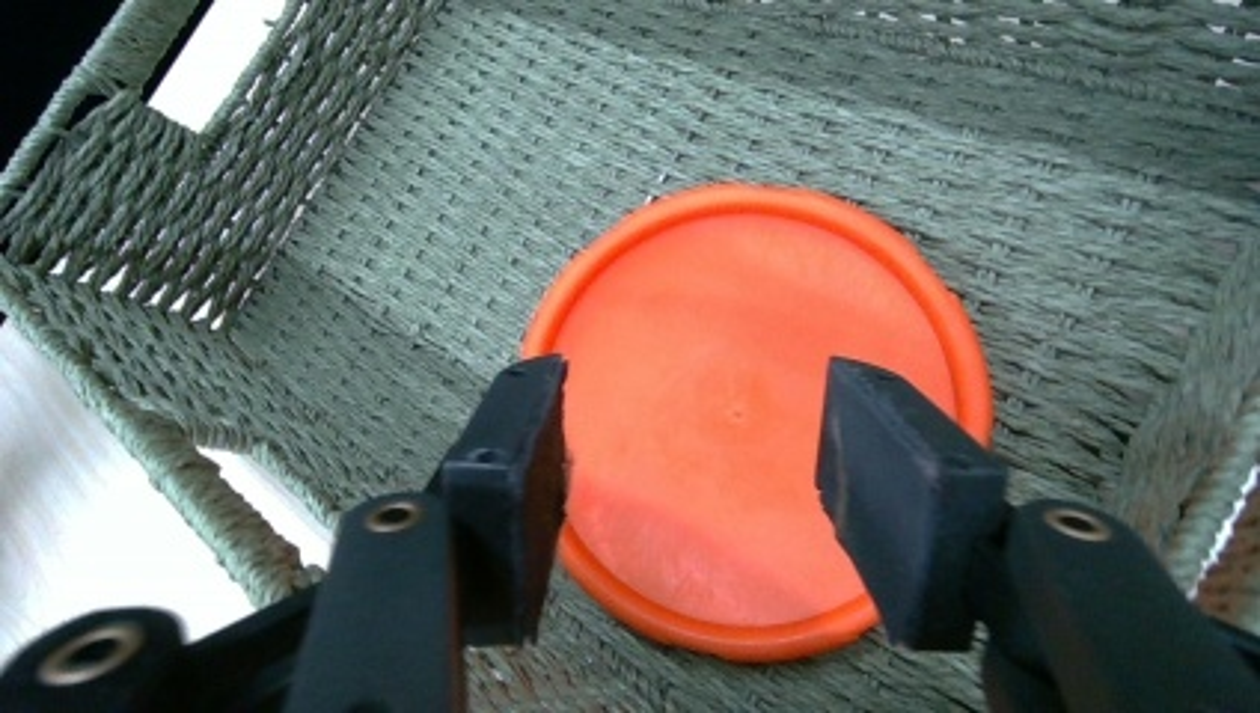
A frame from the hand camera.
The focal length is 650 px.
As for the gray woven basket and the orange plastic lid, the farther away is the gray woven basket.
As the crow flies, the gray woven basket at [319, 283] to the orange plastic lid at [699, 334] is 22 centimetres.
